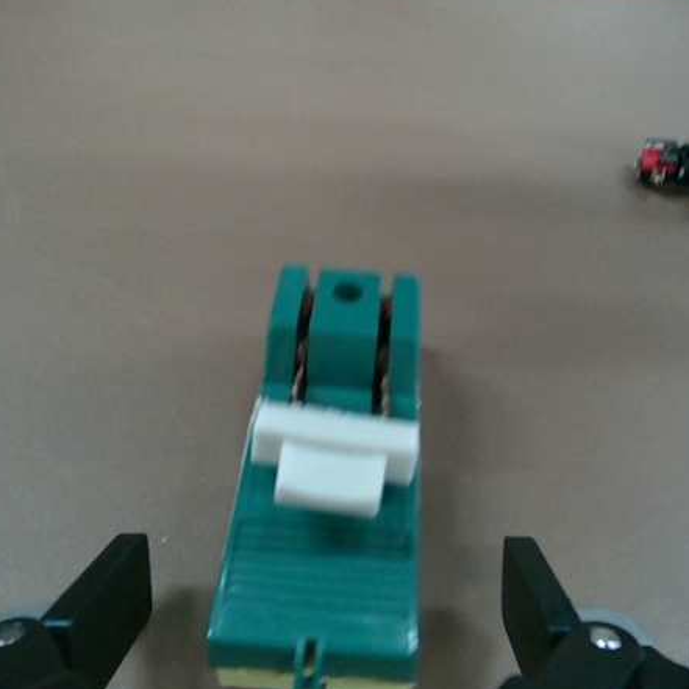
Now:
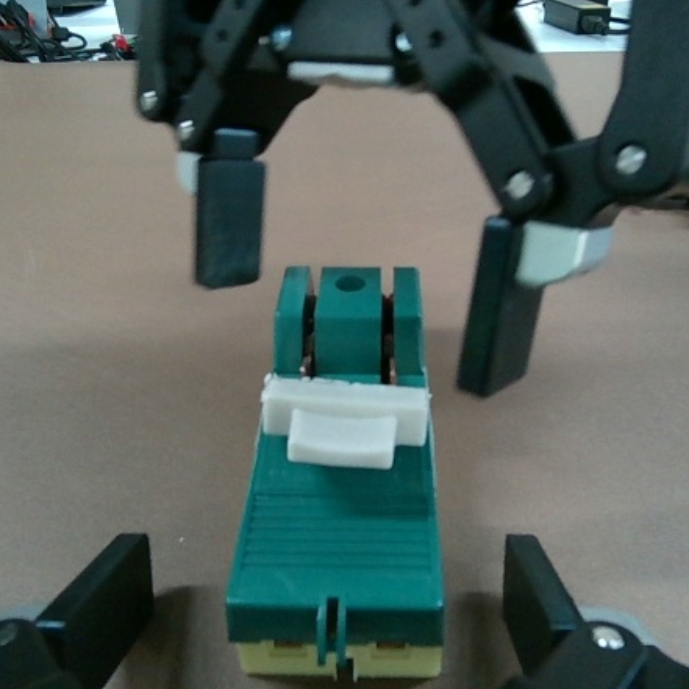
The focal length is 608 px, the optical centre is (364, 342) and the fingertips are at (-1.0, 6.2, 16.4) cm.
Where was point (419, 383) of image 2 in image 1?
[411, 411]
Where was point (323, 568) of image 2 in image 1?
[303, 607]
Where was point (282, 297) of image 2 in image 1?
[276, 303]
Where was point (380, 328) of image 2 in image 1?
[375, 341]
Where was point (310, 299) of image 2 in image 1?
[306, 297]
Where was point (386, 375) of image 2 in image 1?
[378, 400]
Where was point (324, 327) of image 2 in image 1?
[318, 342]
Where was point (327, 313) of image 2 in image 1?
[322, 326]
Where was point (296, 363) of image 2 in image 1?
[287, 373]
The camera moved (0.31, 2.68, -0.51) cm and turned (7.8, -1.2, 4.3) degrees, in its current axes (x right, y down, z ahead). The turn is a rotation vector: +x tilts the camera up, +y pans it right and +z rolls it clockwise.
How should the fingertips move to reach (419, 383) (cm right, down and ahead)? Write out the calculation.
Same point in image 1: (411, 411)
Lens distortion: small
Without the rotation = (411, 411) rotated by (-7.8, 1.2, -4.3) degrees = (434, 492)
Parallax in y = 492 - 383 = 109 px
Pixels from centre = 492 - 342 = 150 px
Depth = (focal length * move down - pixels from centre * move ahead) / parallax = (608 * 2.68 - 150 * (-0.51)) / 109 = (1629.44 - (-76.5)) / 109 = 1705.94 / 109 = 15.7 cm
Right of the camera = (x - centre x) * depth / focal length = (419 - 364) * 15.7 / 608 = 1.4 cm
Down from the camera = (y - centre y) * depth / focal length = (383 - 342) * 15.7 / 608 = 1.1 cm
From the fingertips = (right, down, depth) - fingertips = (1.4, 1.1, 15.7) - (-1.0, 6.2, 16.4) = (2.4, -5.1, -0.7) cm
Would closing now pinch that exact spot? no
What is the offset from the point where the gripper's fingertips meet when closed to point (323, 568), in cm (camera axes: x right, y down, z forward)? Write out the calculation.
Same point in image 1: (303, 607)
Lens distortion: small
Without the rotation = (303, 607) rotated by (-7.8, 1.2, -4.3) degrees = (337, 716)
Parallax in y = 716 - 568 = 148 px
Pixels from centre = 716 - 342 = 374 px
Depth = (focal length * move down - pixels from centre * move ahead) / parallax = (608 * 2.68 - 374 * (-0.51)) / 148 = (1629.44 - (-190.74)) / 148 = 1820.18 / 148 = 12.3 cm
Right of the camera = (x - centre x) * depth / focal length = (323 - 364) * 12.3 / 608 = -0.8 cm
Down from the camera = (y - centre y) * depth / focal length = (568 - 342) * 12.3 / 608 = 4.6 cm
From the fingertips = (right, down, depth) - fingertips = (-0.8, 4.6, 12.3) - (-1.0, 6.2, 16.4) = (0.2, -1.6, -4.1) cm
Would closing now pinch that exact spot? no
